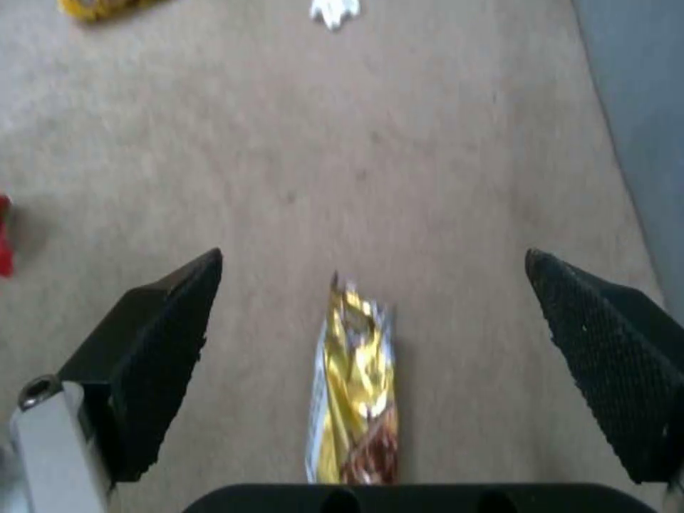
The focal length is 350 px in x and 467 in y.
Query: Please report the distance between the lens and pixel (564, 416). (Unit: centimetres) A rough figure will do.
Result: 24
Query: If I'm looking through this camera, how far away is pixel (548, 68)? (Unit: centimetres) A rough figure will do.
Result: 41
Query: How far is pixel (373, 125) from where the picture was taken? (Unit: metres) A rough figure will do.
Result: 0.37
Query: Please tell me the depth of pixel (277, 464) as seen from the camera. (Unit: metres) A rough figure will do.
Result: 0.23
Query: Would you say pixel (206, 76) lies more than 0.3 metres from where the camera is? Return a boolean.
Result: True
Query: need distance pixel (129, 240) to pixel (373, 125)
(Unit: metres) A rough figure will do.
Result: 0.25
